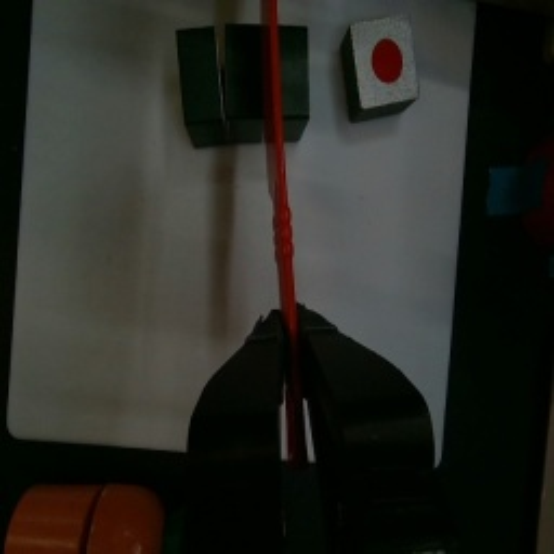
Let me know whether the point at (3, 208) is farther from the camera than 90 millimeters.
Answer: Yes.
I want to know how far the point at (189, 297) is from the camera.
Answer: 203 millimeters.
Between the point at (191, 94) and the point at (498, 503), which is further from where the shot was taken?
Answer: The point at (498, 503).
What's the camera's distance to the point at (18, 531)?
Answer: 177 millimeters.
